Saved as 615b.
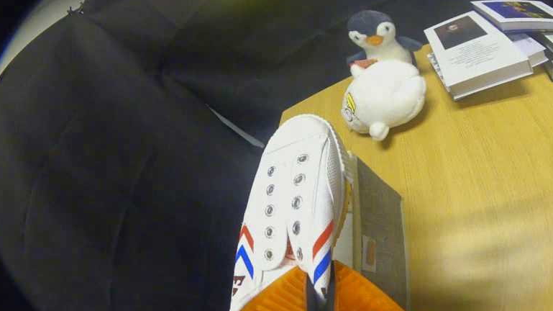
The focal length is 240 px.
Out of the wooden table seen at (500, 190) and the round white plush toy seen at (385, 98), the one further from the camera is the round white plush toy.
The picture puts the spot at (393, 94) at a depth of 37.8 cm.
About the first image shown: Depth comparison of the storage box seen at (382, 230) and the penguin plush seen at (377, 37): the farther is the penguin plush.
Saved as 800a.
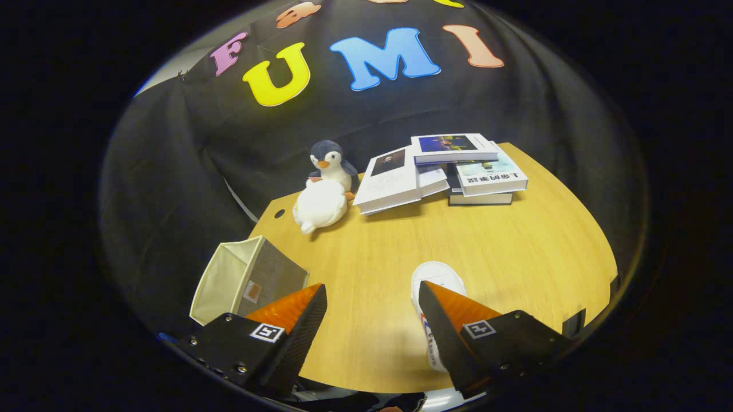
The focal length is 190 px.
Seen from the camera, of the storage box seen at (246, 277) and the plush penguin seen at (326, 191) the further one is the plush penguin.
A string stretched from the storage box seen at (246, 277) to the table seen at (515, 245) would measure 50.6 cm.
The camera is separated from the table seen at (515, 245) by 29.2 cm.
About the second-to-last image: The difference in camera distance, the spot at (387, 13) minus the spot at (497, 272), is 35.7 cm.
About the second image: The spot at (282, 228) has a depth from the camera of 66.2 cm.
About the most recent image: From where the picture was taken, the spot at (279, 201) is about 86.4 cm away.
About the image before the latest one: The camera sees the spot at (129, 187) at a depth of 70.3 cm.
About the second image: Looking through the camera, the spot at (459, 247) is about 34.9 cm away.
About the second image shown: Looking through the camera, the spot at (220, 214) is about 83.2 cm away.
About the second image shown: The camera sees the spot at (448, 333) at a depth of 7.8 cm.
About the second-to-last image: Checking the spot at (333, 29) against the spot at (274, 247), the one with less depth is the spot at (274, 247).
